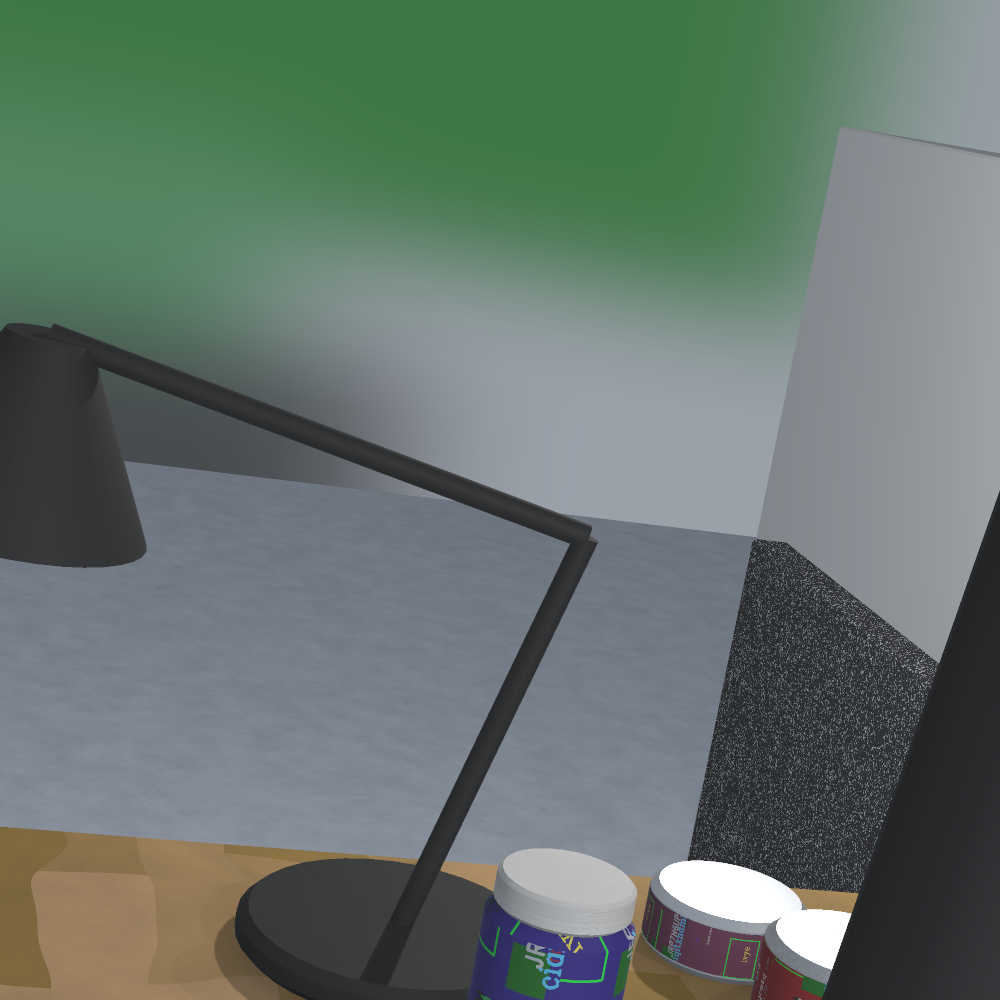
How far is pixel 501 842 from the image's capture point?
3.231 metres

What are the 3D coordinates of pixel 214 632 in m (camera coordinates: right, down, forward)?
(-0.562, 0.261, 4.040)

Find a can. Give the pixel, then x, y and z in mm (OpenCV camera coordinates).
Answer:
[713,918], at (110, 215, 1056)

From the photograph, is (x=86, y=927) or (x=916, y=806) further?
(x=86, y=927)

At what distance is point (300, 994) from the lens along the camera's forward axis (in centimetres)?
96.4

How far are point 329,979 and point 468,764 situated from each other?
0.124 meters

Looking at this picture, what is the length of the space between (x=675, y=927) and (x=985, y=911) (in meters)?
0.694

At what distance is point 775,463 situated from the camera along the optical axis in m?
3.425

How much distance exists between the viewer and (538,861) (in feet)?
2.949

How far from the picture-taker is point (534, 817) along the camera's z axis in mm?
3361

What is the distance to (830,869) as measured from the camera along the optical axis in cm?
230.4

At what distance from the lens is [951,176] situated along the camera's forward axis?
9.499 ft

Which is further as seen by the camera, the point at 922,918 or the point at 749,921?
the point at 749,921

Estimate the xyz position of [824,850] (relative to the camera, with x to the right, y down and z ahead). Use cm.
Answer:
(36.8, 39.7, 232.6)

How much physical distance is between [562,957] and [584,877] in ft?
0.137

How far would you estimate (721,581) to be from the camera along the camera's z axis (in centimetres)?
517.7

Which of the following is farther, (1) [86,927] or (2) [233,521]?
(2) [233,521]

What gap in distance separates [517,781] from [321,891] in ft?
8.161
